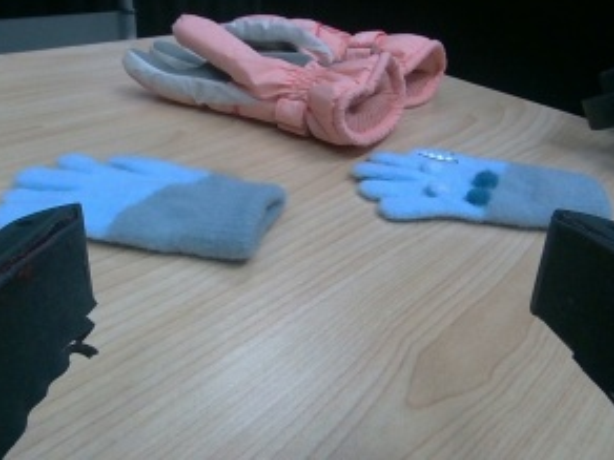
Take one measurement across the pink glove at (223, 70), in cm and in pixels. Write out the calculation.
Real size ≈ 21.5 cm
Endpoints: (127, 52), (402, 106)
Size in pixels = sqrt((402 - 127)^2 + (106 - 52)^2) = 280 px
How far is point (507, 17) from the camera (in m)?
0.564
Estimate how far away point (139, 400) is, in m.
0.143
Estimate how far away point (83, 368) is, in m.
0.152
